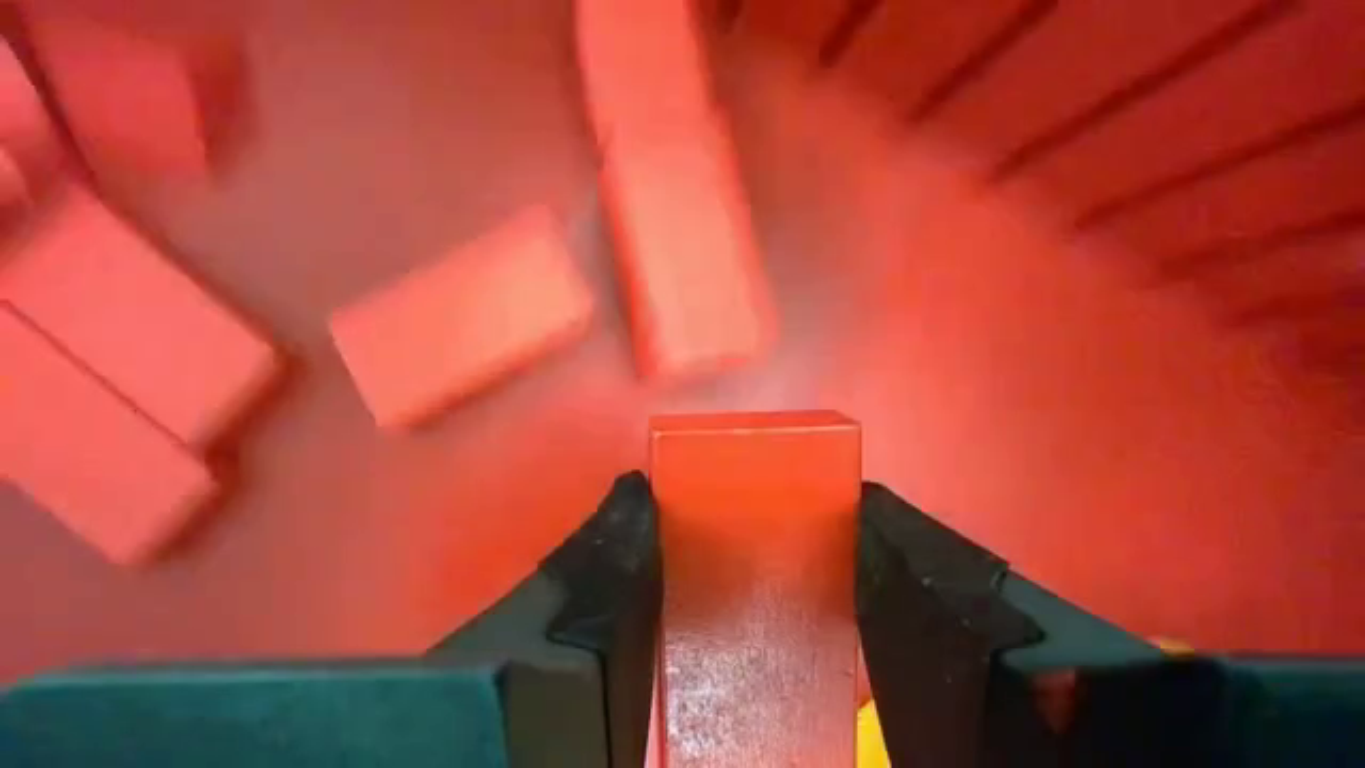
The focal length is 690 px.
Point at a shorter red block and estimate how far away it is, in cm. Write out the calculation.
Position in the image: (689, 259)
Opposite edges: (666, 141), (712, 371)
Apparent span = √((712 − 666)² + (371 − 141)²) = 235 px
Physical span ≈ 6.2 cm
Depth = focal length × physical span ÷ apparent span = 690 × 6.2 ÷ 235 = 18.2 cm
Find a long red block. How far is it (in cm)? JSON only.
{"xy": [101, 468], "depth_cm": 16.1}
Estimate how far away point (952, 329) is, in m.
0.22
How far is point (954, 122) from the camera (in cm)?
21.2
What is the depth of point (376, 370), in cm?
17.7
